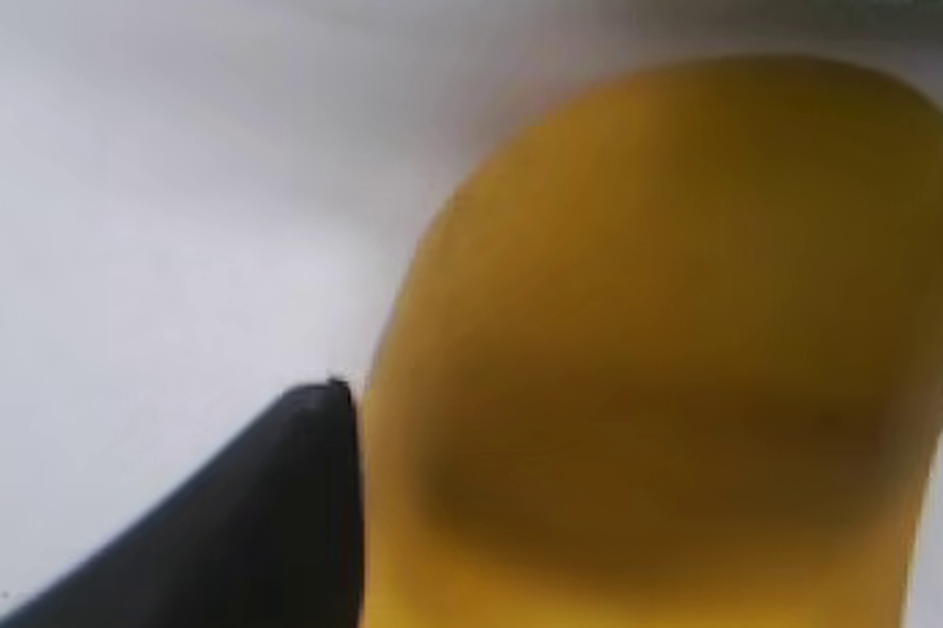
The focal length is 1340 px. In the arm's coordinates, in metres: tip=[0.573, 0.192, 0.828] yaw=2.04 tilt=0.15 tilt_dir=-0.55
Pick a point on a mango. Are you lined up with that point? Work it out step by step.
Mango: pixel (689, 338)
Going straight down, the gripper lands at: (677, 376)
Gap right in the image ~ 0.001 m
Gap up in the image ~ 0.002 m
Image right, in the arm's axes = (cos(yaw), sin(yaw)) = (cos(2.04), sin(2.04)) = (-0.452, 0.892)
Image up, in the arm's axes = (-sin(yaw), cos(yaw)) = (-0.892, -0.452)
Move = gap right * image right + gap up * image up = 0.001 * (-0.452, 0.892) + 0.002 * (-0.892, -0.452) = (-0.002, 0.000) m
Goal = tip + move = (0.573, 0.192) + (-0.002, 0.000) = (0.571, 0.192) m
Length of the move = sqrt((-0.002)**2 + 0.000**2) = 0.002 m
Lined up (within 0.02 m)? 0.002 < 0.02, so yes
